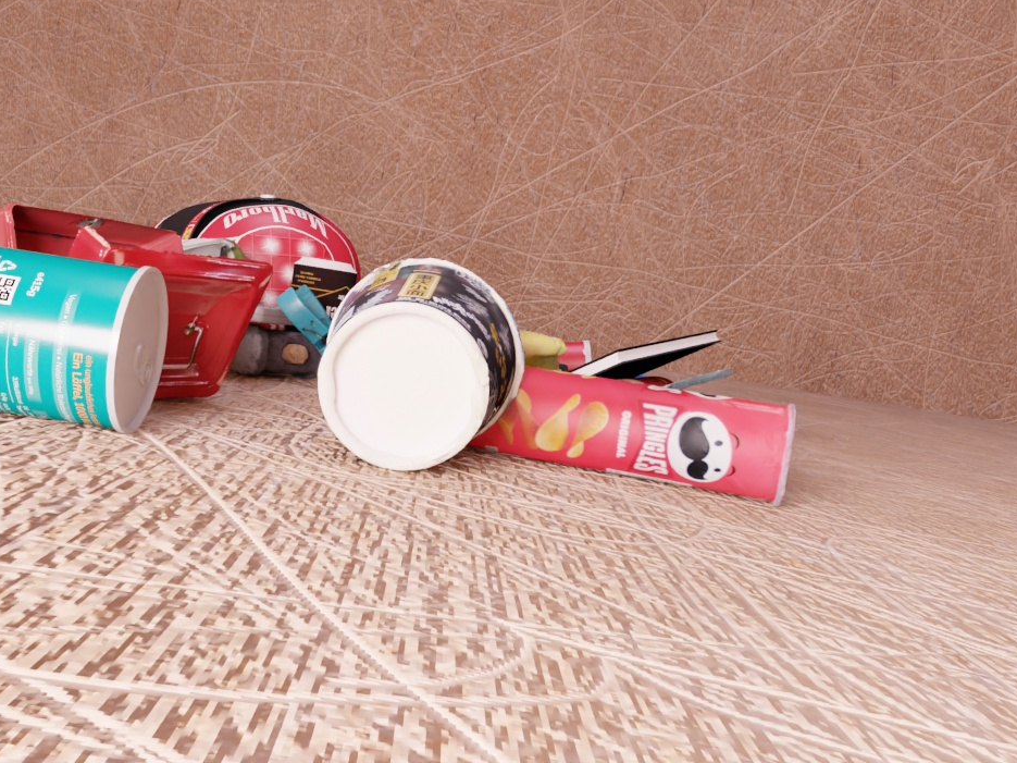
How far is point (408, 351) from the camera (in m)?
0.590
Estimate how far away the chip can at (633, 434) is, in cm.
72.1
